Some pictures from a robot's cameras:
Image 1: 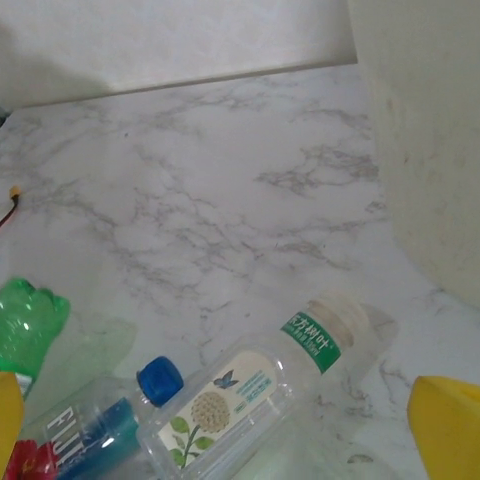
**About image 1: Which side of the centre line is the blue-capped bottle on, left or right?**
left

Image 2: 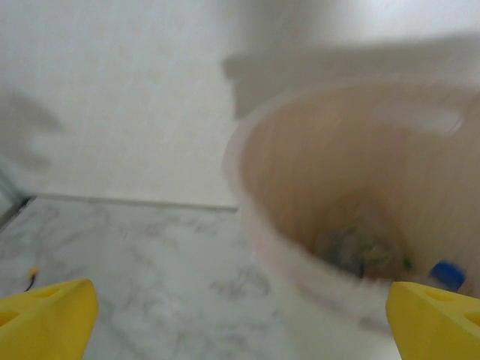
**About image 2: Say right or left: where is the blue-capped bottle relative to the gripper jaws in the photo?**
right

